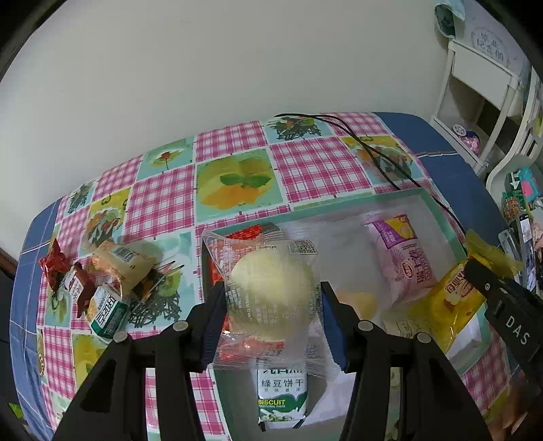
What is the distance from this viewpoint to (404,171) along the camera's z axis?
254mm

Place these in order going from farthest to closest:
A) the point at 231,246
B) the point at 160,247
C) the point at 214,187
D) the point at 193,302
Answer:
the point at 214,187 → the point at 160,247 → the point at 193,302 → the point at 231,246

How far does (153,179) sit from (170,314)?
225 mm

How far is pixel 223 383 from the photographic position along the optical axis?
14.4 cm

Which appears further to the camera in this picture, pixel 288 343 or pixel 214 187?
pixel 214 187

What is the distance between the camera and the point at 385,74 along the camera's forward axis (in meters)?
0.31

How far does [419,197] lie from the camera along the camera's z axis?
22.8 centimetres

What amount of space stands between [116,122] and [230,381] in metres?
0.46

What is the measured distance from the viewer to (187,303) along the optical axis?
0.668 feet

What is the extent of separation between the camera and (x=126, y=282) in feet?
0.62

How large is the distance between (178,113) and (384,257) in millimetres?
401

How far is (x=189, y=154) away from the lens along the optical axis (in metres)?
0.32

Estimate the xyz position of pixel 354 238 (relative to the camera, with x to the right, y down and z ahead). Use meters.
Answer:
(0.094, 0.006, 0.220)

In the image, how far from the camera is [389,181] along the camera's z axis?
260mm

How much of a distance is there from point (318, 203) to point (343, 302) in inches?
5.35

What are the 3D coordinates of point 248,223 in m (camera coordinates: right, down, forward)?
(-0.023, -0.010, 0.210)

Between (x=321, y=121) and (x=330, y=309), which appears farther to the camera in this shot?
(x=321, y=121)

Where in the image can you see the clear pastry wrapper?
[268, 292]
